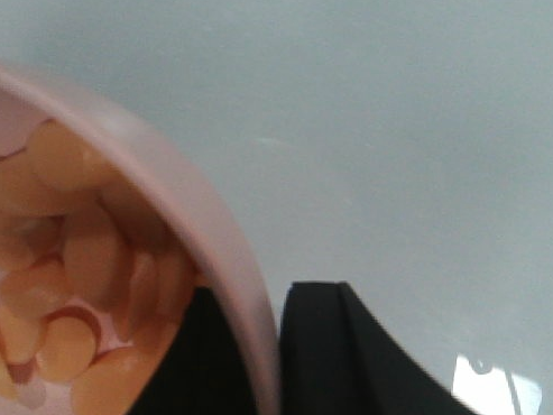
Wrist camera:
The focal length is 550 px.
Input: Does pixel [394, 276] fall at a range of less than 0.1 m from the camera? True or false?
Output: false
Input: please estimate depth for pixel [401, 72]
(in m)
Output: around 0.199 m
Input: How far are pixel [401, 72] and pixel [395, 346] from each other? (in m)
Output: around 0.131 m
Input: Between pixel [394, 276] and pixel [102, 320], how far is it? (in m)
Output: around 0.107 m
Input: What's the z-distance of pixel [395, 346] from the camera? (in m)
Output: around 0.093 m
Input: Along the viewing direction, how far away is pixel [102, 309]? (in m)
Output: around 0.142 m
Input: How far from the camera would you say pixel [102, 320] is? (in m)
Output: around 0.145 m
